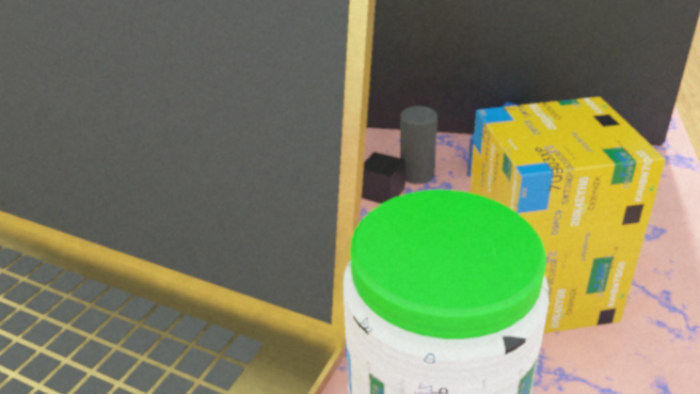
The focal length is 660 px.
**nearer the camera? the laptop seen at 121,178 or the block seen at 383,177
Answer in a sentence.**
It looks like the laptop is nearer.

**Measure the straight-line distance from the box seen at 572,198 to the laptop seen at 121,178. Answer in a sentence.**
That's roughly 26.3 centimetres.

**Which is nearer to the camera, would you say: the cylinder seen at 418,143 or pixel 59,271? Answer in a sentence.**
Pixel 59,271 sits closer.

